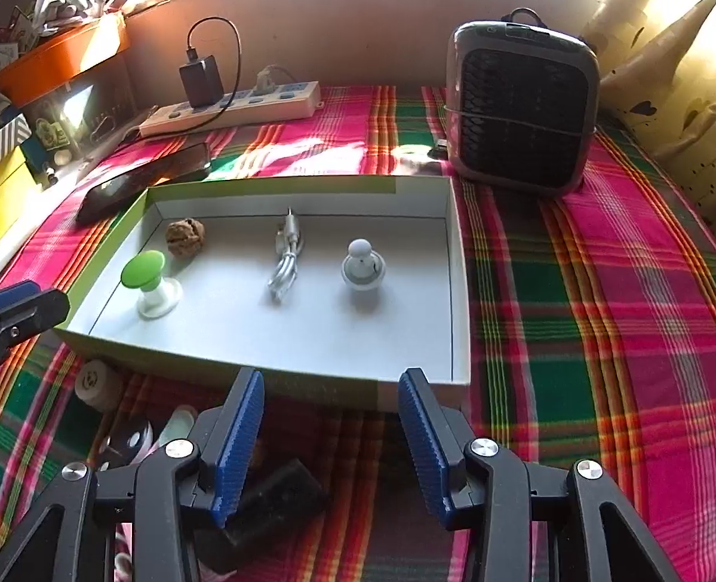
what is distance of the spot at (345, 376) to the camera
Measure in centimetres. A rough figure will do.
14
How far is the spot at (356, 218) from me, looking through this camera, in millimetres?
259
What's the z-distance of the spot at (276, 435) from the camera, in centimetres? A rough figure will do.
16
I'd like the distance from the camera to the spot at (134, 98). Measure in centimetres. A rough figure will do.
54
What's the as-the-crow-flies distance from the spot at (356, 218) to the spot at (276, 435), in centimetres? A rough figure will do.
16
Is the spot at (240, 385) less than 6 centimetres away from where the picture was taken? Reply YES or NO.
NO.
